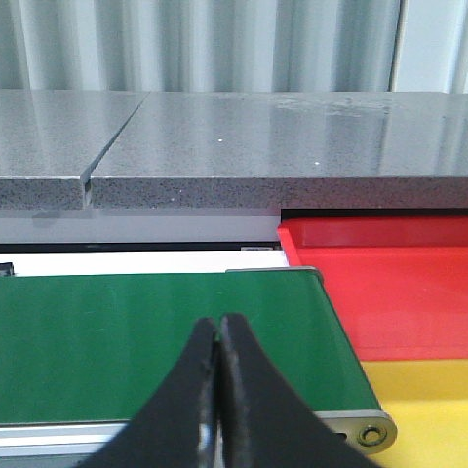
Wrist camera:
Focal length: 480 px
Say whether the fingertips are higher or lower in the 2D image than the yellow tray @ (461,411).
In the 2D image, the fingertips appear higher than the yellow tray @ (461,411).
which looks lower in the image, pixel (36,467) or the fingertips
In the image, pixel (36,467) appears lower than the fingertips.
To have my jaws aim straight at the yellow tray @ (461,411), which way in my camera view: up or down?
Move down in the image.
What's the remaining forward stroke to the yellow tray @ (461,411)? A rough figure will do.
Approximately 0.18 metres.
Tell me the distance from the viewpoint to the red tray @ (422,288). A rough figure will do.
About 0.49 metres.
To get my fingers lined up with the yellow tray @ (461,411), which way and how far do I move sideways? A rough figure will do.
Roughly 0.17 metres to the right.
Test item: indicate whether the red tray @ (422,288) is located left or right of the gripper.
That's right.
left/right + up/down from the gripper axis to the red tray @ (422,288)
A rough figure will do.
It's 0.20 metres to the right and 0.16 metres down.
